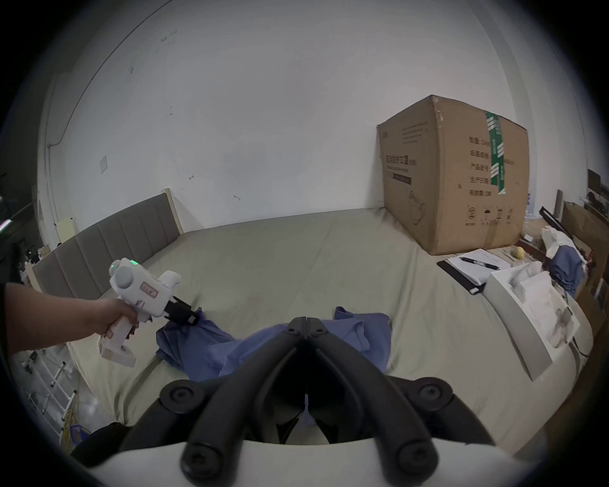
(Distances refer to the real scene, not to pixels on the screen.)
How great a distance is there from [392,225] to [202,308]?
788mm

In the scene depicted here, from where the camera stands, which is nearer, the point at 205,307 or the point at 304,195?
the point at 205,307

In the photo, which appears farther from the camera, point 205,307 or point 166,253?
point 166,253

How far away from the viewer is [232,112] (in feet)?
2.849

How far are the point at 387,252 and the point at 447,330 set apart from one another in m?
0.329

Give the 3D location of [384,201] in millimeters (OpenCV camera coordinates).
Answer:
(487, -258, 1012)

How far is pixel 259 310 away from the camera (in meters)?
0.405

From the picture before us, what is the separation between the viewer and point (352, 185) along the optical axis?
1.011 metres

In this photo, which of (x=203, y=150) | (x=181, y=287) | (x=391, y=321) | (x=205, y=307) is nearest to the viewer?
(x=391, y=321)

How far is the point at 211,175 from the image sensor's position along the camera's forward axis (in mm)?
1061

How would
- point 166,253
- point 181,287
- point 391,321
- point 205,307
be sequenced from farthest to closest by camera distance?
point 166,253, point 181,287, point 205,307, point 391,321

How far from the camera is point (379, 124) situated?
82.6cm

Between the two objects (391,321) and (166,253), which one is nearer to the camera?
(391,321)

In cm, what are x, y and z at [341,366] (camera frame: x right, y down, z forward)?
(1.5, 5.0, 6.2)

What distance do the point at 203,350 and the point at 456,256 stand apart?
720 millimetres

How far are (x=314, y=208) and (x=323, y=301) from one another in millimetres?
778

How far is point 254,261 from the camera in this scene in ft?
2.070

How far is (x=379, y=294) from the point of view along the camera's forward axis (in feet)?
1.294

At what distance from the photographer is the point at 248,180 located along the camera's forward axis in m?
1.060

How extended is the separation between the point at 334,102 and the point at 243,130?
1.835 ft

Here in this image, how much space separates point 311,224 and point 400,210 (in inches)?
17.34

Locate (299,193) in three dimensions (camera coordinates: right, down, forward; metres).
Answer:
(-0.027, -0.304, 1.068)

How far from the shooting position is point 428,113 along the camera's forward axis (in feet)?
1.136
